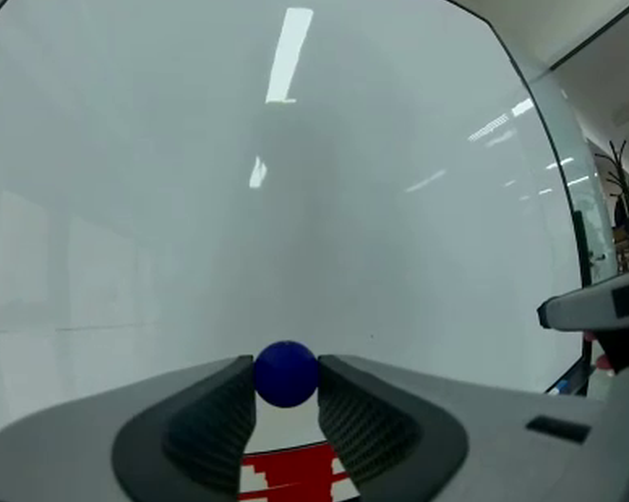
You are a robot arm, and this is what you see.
Please verify whether the lens is less than 8cm from the point at x=72, y=104. Return a boolean.
False
How far back from the lens is the point at x=300, y=31? Use a full sentence.
In camera coordinates, the point at x=300, y=31 has a depth of 25.7cm.
Now find how far the point at x=328, y=28 is from the point at x=72, y=104. Use a full sentence.
Taking depth into account, the point at x=72, y=104 and the point at x=328, y=28 are 34.2cm apart.
